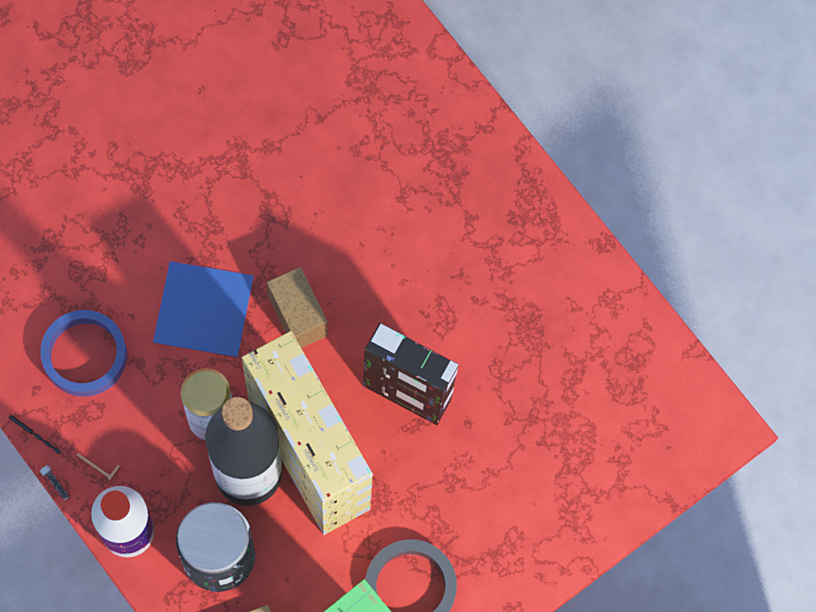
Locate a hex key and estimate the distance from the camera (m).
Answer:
(98, 468), 2.613 m

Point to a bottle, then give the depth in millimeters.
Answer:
(244, 452), 2405 millimeters

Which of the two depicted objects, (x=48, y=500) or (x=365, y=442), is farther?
(x=48, y=500)

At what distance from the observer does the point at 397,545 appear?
101.58 inches

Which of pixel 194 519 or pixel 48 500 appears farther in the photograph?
pixel 48 500

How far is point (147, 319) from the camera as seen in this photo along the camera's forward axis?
2666 mm

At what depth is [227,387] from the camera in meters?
2.511

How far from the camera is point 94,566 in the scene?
339.7 centimetres

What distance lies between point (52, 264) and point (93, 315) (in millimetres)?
88

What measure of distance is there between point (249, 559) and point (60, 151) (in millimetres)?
549

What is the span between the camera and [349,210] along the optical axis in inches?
106.63

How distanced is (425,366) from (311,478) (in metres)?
0.179

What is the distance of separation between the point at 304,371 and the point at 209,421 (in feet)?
0.365

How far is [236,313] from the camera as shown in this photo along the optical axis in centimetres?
266.9

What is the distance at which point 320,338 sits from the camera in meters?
2.661

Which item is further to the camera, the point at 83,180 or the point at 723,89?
the point at 723,89

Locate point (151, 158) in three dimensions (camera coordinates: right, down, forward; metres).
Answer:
(-0.299, -0.171, 2.719)

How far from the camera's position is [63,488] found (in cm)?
260.4

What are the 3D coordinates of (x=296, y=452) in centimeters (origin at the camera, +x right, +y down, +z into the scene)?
(-11.6, 15.2, 242.3)
